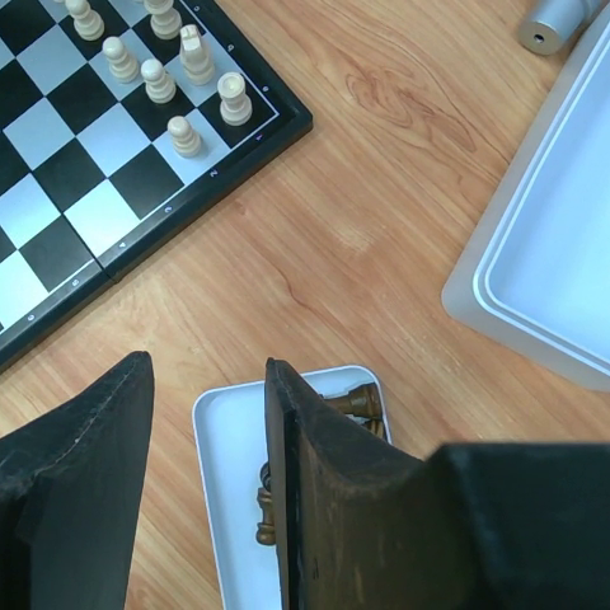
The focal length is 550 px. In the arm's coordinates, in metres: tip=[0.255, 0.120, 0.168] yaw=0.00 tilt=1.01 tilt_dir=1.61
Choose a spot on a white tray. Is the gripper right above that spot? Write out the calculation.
White tray: at (228, 409)
Going straight down, the gripper lands at: (240, 370)
Offset right in the picture ≈ -0.007 m
Offset up in the picture ≈ -0.021 m
Picture right, in the arm's axes = (cos(yaw), sin(yaw)) = (cos(0.00), sin(0.00)) = (1.000, 0.000)
Picture up, in the arm's axes = (-sin(yaw), cos(yaw)) = (0.000, 1.000)
Move = offset right × picture right + offset up × picture up = -0.007 × (1.000, 0.000) + (-0.021) × (0.000, 1.000) = (-0.007, -0.021) m
Goal = tip + move = (0.255, 0.120) + (-0.007, -0.021) = (0.248, 0.099) m
Distance to move = √((-0.007)² + (-0.021)²) = 0.022 m
Lined up (within 0.02 m)? 0.022 ≥ 0.02, so no
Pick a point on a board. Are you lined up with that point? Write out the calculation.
Board: at (3, 178)
Going straight down, the gripper lands at: (240, 370)
Offset right in the picture ≈ -0.134 m
Offset up in the picture ≈ 0.110 m
Picture right, in the arm's axes = (cos(yaw), sin(yaw)) = (cos(0.00), sin(0.00)) = (1.000, 0.000)
Picture up, in the arm's axes = (-sin(yaw), cos(yaw)) = (0.000, 1.000)
Move = offset right × picture right + offset up × picture up = -0.134 × (1.000, 0.000) + 0.110 × (0.000, 1.000) = (-0.134, 0.110) m
Goal = tip + move = (0.255, 0.120) + (-0.134, 0.110) = (0.121, 0.230) m
Distance to move = √((-0.134)² + 0.110²) = 0.173 m
Lined up (within 0.02 m)? 0.173 ≥ 0.02, so no
